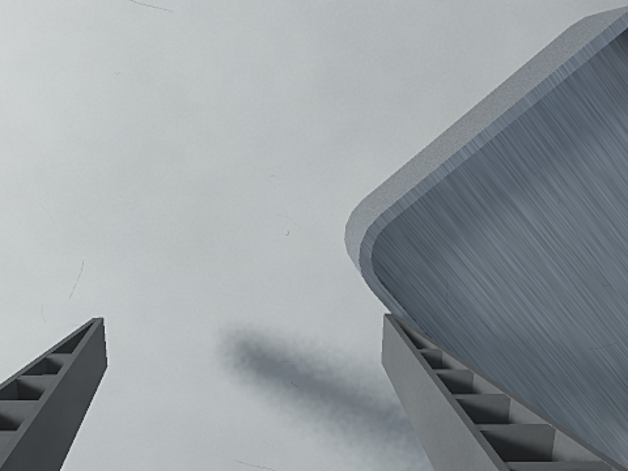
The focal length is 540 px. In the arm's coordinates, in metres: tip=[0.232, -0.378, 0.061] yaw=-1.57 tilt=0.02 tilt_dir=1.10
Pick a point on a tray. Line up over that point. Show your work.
Tray: at (540, 234)
Spot straight below the gripper: (244, 304)
Offset right in the image ~ 0.093 m
Offset up in the image ~ 0.023 m
Image right, in the arm's axes = (cos(yaw), sin(yaw)) = (cos(-1.57), sin(-1.57)) = (0.001, -1.000)
Image up, in the arm's axes = (-sin(yaw), cos(yaw)) = (1.000, 0.001)
Move = offset right * image right + offset up * image up = 0.093 * (0.001, -1.000) + 0.023 * (1.000, 0.001) = (0.023, -0.093) m
Goal = tip + move = (0.232, -0.378) + (0.023, -0.093) = (0.255, -0.471) m
Distance to move = sqrt(0.023**2 + (-0.093)**2) = 0.096 m
Lined up before the move (within 0.02 m)? 0.096 >= 0.02, so no
